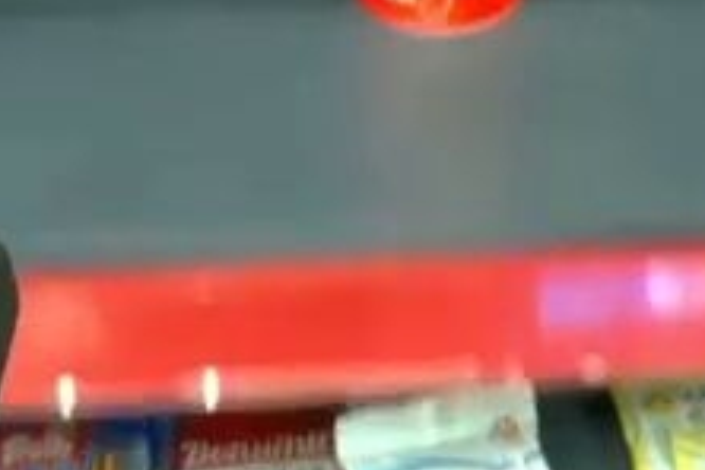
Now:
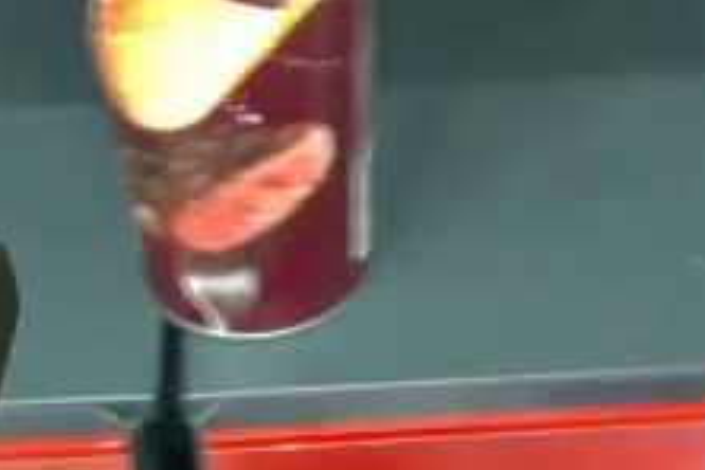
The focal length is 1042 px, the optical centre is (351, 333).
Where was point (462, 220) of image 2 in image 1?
out of view
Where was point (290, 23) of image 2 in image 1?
out of view
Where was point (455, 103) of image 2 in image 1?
out of view
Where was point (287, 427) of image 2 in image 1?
out of view
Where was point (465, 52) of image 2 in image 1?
out of view
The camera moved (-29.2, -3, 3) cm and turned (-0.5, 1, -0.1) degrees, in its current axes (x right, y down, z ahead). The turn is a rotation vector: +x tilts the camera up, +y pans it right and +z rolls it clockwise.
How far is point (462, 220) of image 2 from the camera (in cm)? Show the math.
In image 1: out of view, so can't triangulate
Estimated depth ≈ 31.2 cm
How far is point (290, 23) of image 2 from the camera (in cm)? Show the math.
In image 1: out of view, so can't triangulate
Estimated depth ≈ 21.6 cm
